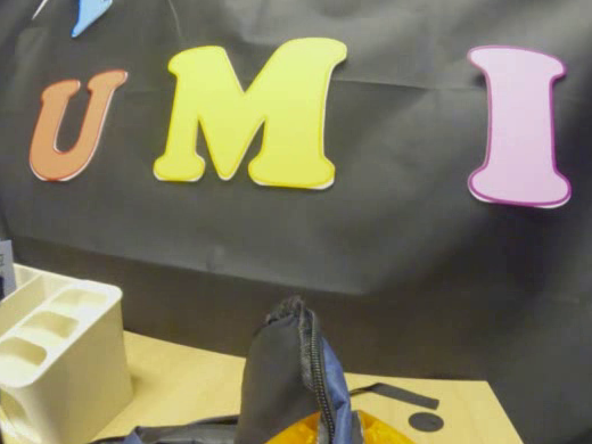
Tell me the distance between the camera and pixel [377, 10]. I need it in cm. -> 56.6 cm.
Can you see whether the table @ [479, 429] or the bag strap @ [393, 395] is farther from the camera? -> The bag strap.
Can you tell how far pixel [115, 419] is from the camera (cm)? -> 41.7 cm.
From the camera, how far is the bookshelf @ [57, 372] (cm)? -> 31.8 cm.
